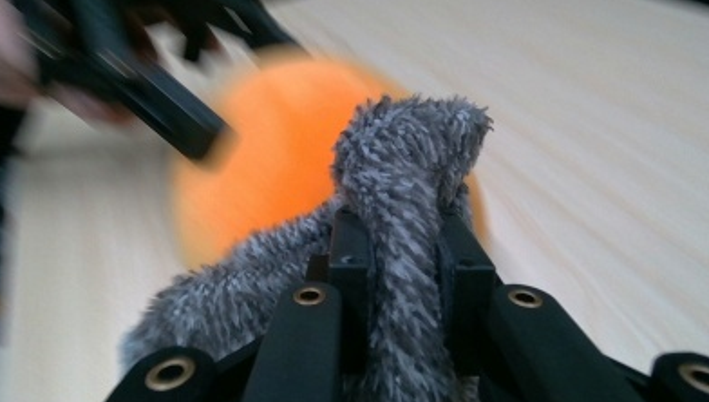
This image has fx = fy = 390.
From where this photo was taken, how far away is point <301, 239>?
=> 9.5 cm
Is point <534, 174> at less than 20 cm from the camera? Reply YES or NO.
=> NO
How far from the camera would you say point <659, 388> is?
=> 5.3 cm
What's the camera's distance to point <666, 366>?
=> 5.5 cm
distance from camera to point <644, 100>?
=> 28.8 cm
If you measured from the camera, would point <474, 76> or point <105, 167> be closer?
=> point <105, 167>
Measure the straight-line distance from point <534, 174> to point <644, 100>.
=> 12.7 cm
